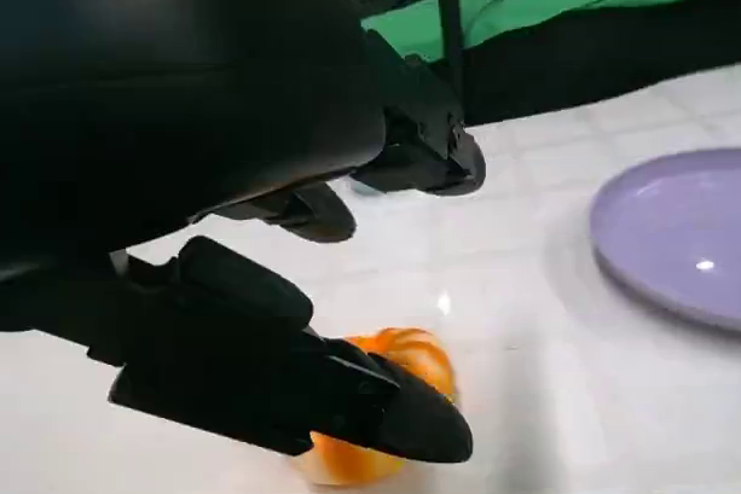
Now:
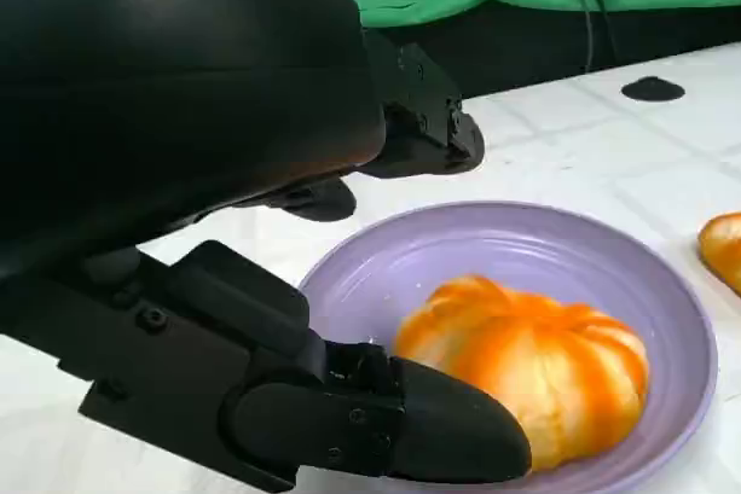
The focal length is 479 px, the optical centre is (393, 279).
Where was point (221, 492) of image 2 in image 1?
[539, 321]
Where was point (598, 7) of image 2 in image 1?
out of view
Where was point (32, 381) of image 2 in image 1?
[380, 253]
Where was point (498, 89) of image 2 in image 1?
[728, 65]
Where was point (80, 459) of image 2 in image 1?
[433, 297]
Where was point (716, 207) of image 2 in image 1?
out of view
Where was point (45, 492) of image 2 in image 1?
[417, 311]
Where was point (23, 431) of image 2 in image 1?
[388, 279]
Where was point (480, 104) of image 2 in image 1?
[709, 78]
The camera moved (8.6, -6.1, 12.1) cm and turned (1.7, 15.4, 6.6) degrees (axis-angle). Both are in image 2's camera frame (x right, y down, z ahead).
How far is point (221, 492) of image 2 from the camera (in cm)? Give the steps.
In image 1: (539, 321)
Lens distortion: small
Without the rotation = (539, 321) rotated by (-1.7, -15.4, -6.6) degrees = (411, 324)
Disparity in x = 411 - 221 = 190 px
Pixels from centre = 411 - 393 = 18 px
Depth = (focal length * move right - pixels from centre * move ahead) / disparity = (479 * 8.6 - 18 * 12.1) / 190 = (4119.4 - 217.8) / 190 = 3901.6 / 190 = 20.5 cm
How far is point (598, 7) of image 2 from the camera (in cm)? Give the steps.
In image 1: out of view, so can't triangulate
Depth by eye ~ 48.5 cm
